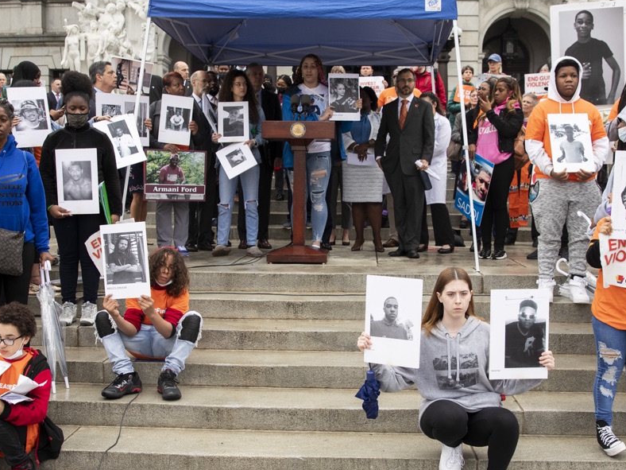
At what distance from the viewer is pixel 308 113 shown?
379 inches

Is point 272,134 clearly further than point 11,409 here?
Yes

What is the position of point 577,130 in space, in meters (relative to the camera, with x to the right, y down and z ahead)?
(2.35, -0.93, 6.94)

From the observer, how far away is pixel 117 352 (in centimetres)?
596

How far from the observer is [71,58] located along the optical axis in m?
22.7

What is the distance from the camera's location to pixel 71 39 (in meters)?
22.9

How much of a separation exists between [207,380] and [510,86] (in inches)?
229

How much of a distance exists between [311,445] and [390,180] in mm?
4542

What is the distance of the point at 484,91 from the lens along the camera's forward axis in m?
10.4

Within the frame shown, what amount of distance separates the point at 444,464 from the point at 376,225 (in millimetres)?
4908

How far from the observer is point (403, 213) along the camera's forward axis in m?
9.31

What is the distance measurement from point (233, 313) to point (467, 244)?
13.4 ft

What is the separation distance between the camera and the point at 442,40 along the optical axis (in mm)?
10226

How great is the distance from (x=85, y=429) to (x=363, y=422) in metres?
2.06

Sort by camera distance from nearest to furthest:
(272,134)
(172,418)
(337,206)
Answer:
(172,418) < (272,134) < (337,206)

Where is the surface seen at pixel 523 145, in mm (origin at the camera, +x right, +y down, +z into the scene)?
(2560, -1088, 9488)

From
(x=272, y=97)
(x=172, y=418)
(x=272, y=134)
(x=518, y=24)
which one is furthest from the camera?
(x=518, y=24)

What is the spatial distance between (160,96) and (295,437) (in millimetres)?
5346

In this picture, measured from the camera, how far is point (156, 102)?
991 cm

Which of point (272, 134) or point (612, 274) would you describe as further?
point (272, 134)

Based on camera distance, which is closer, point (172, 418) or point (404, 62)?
point (172, 418)

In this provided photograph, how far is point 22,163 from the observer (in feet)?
21.0

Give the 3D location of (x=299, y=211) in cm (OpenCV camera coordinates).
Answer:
(-16, -26, 883)
